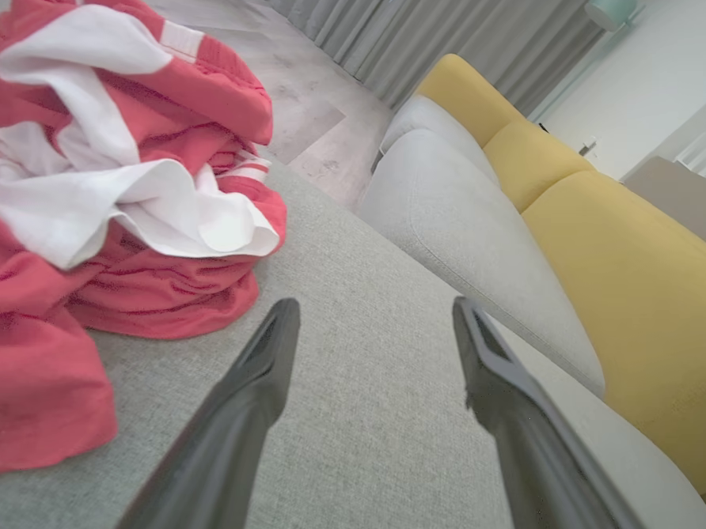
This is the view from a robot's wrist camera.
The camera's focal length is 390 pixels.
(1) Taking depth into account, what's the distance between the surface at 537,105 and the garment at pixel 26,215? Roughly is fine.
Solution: Roughly 3.9 meters in a straight line.
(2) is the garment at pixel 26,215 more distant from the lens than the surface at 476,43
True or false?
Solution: false
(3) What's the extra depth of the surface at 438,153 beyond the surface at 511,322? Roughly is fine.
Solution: 0.5 meters behind.
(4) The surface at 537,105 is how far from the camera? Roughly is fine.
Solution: Maybe 3.4 meters.
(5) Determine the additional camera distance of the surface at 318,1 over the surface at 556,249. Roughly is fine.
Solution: It's 2.0 meters farther away.
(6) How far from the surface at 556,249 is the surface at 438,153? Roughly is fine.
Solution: Roughly 0.5 meters.
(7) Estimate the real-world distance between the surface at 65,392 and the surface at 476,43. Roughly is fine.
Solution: Straight line: 3.8 meters.
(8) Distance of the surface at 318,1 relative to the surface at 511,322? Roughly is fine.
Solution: About 3.5 meters apart.
